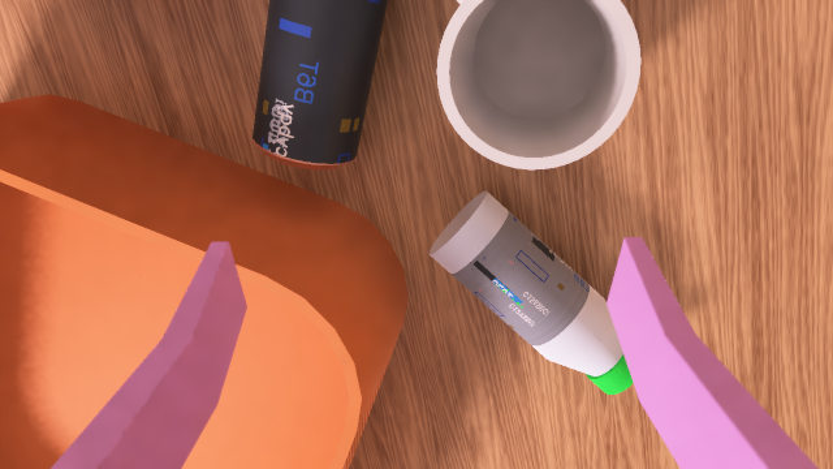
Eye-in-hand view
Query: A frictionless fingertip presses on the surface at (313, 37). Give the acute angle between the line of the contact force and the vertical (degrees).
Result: 9 deg
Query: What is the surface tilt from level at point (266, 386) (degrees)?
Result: 0 deg
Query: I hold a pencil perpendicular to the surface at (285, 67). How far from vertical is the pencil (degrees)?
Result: 14 deg
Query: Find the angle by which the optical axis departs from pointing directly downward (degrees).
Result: 25 deg
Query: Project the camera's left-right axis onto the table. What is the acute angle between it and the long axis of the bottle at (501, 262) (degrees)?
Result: 41 deg
